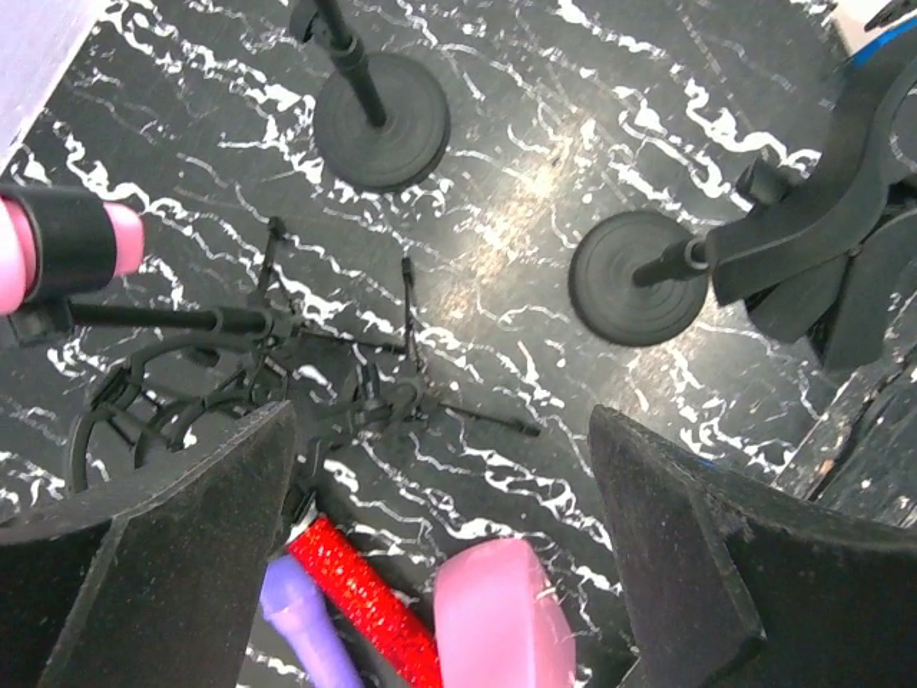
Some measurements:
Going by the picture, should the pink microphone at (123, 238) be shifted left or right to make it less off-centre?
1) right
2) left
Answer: 1
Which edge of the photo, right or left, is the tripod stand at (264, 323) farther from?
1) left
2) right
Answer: 2
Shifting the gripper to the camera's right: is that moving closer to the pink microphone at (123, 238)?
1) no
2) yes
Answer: 1
